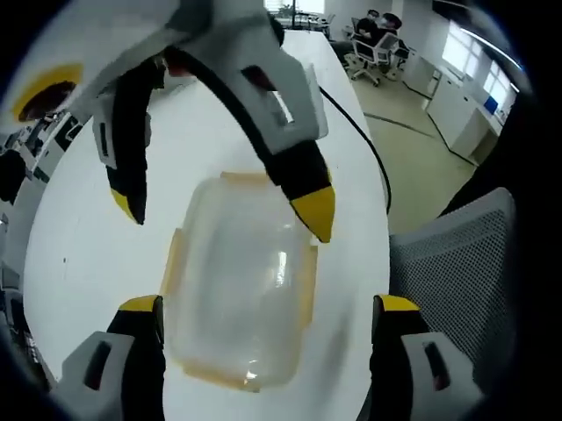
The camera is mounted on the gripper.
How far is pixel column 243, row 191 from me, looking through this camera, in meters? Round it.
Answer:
The camera is 0.25 meters from pixel column 243, row 191.
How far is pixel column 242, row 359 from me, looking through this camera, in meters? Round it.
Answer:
The camera is 0.15 meters from pixel column 242, row 359.
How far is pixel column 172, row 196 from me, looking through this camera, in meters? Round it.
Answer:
The camera is 0.25 meters from pixel column 172, row 196.
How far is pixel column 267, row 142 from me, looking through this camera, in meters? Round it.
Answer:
The camera is 0.07 meters from pixel column 267, row 142.
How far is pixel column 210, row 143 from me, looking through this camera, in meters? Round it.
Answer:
The camera is 0.30 meters from pixel column 210, row 143.
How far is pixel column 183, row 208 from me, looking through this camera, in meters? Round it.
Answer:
The camera is 0.24 meters from pixel column 183, row 208.
